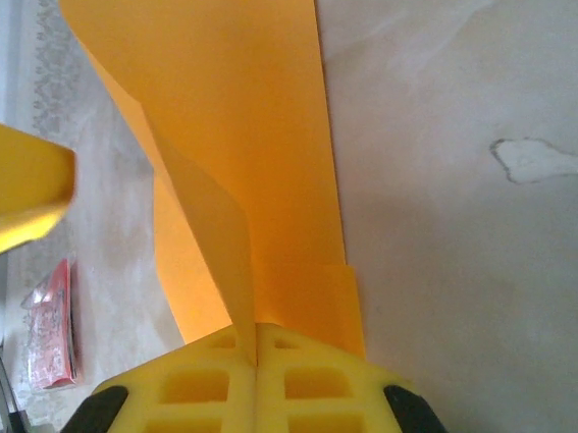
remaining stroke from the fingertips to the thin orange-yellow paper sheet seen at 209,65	57 mm.
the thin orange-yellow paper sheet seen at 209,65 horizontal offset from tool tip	Left by 13 mm.
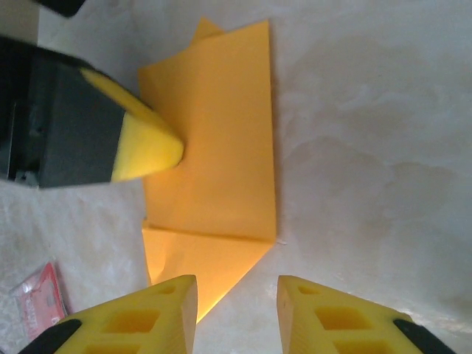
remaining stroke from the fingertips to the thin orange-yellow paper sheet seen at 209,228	67 mm.
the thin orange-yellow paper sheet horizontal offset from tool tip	Left by 16 mm.
